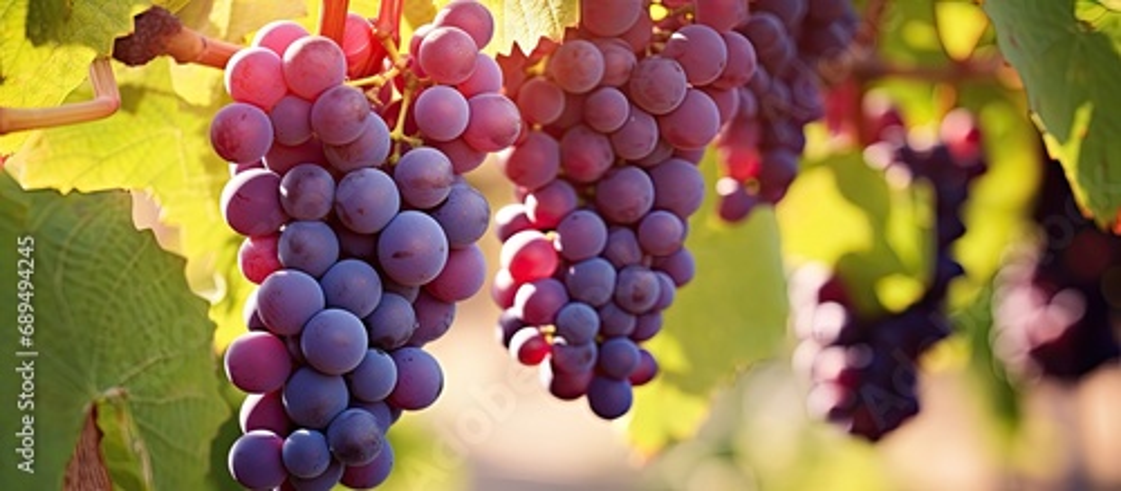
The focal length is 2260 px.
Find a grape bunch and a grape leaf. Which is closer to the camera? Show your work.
Grape bunch: at (893, 339), depth ≈ 92.5 cm
Grape leaf: at (714, 323), depth ≈ 83.7 cm
Comparison: 83.7 < 92.5
Answer: grape leaf
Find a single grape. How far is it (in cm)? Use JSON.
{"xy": [413, 247], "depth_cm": 59.2}
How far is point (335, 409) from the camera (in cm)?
58.9
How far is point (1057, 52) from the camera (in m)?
0.679
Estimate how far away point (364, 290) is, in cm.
59.2
